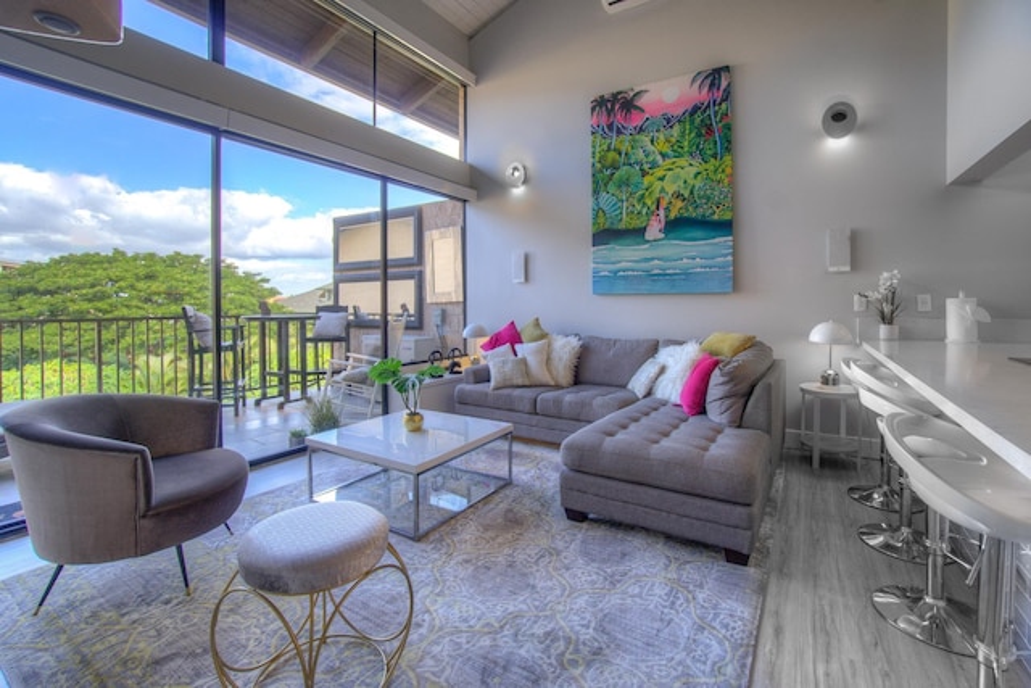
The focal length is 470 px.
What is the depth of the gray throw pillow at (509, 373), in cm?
424.2
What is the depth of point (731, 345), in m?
3.479
